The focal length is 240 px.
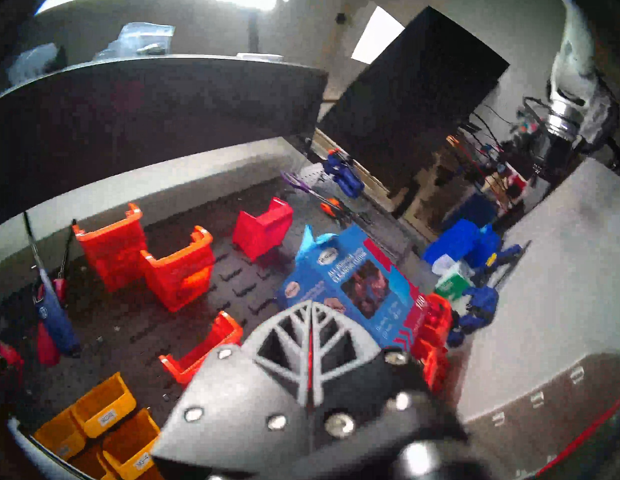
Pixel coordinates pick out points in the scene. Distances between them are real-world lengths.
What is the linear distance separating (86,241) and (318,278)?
1.201 ft

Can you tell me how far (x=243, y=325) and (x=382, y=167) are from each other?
61.6 cm

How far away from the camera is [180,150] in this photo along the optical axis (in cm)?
66.6

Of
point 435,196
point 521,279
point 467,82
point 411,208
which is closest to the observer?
point 521,279

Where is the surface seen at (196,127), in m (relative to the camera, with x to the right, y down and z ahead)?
(-0.320, -0.315, 0.646)

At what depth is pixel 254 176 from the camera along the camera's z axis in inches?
38.78

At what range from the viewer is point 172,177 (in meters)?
0.81

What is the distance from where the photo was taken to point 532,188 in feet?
1.32

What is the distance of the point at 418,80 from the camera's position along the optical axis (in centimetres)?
70.7

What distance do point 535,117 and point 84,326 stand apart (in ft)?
3.03

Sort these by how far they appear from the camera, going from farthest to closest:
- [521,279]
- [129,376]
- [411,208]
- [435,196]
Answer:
[435,196] > [411,208] > [521,279] > [129,376]

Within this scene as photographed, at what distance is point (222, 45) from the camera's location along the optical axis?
3.251 ft

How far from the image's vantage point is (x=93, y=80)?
1.151ft

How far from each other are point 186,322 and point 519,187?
1.28m

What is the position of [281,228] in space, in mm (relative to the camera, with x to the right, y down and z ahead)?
(-65, -28, 572)

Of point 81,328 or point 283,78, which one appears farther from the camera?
point 283,78

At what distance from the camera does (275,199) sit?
1.937 ft

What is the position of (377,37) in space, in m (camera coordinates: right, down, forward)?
(0.343, -1.029, 1.090)

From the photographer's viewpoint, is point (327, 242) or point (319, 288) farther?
point (327, 242)

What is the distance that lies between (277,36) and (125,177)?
1.23 meters

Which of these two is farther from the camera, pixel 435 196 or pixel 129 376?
pixel 435 196

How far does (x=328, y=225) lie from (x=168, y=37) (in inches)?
25.61

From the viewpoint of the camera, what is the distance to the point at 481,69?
2.144ft
